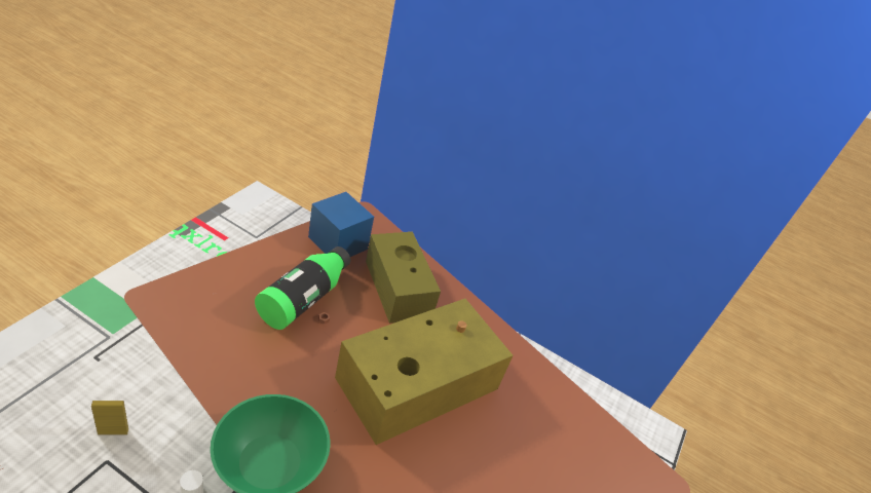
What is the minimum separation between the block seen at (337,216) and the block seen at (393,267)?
Approximately 18 millimetres.
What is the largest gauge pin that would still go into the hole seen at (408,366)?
Approximately 25 millimetres.
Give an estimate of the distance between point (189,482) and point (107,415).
Approximately 107 millimetres.
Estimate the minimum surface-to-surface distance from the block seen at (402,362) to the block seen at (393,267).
Approximately 33 millimetres.
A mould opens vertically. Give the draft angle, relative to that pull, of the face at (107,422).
Approximately 0°.
